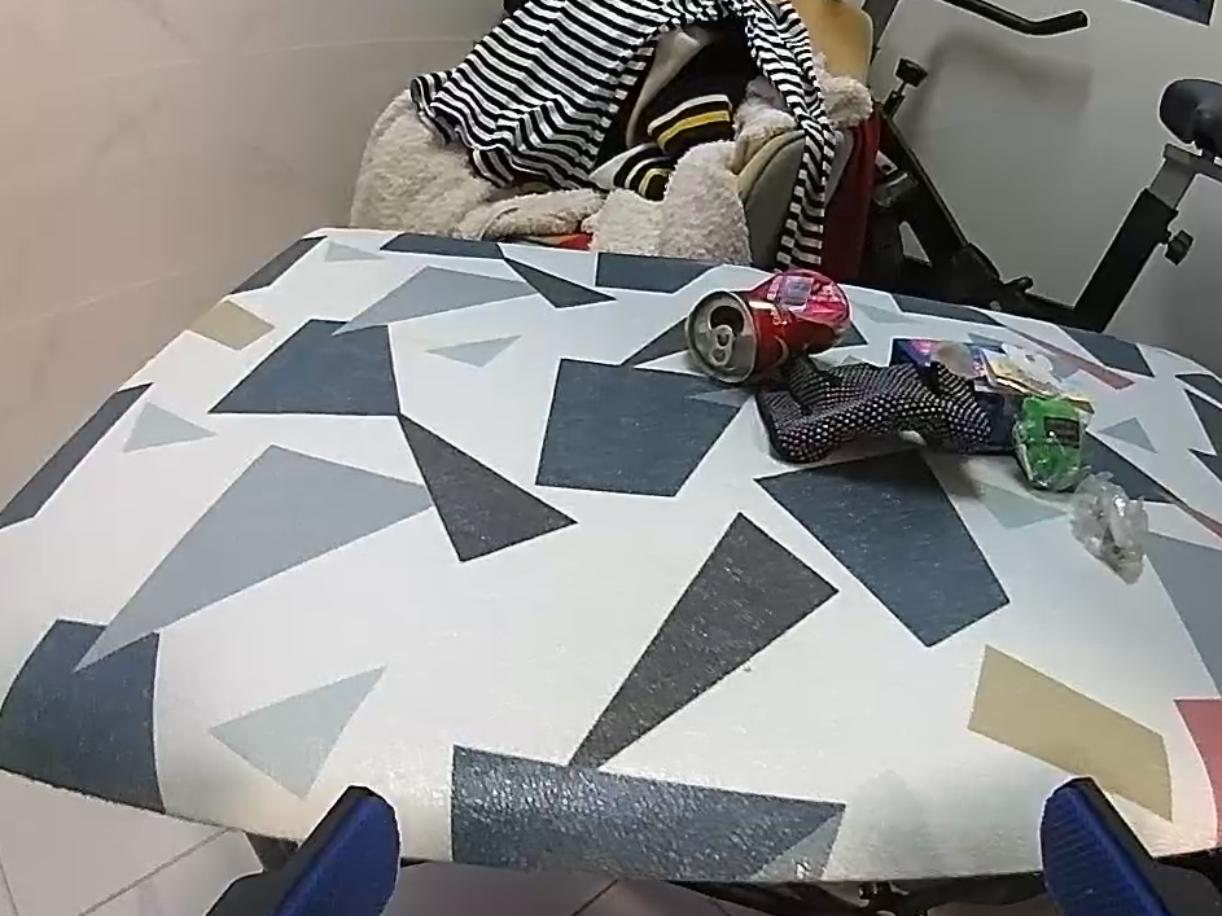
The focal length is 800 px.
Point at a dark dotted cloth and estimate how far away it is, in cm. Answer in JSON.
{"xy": [817, 408], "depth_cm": 41.0}
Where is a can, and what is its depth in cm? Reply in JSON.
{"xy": [744, 332], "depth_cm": 44.3}
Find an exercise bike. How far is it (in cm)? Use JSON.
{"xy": [1220, 127], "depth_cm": 81.1}
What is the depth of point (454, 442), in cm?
37.2
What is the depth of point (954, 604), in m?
0.324
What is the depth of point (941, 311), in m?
0.682
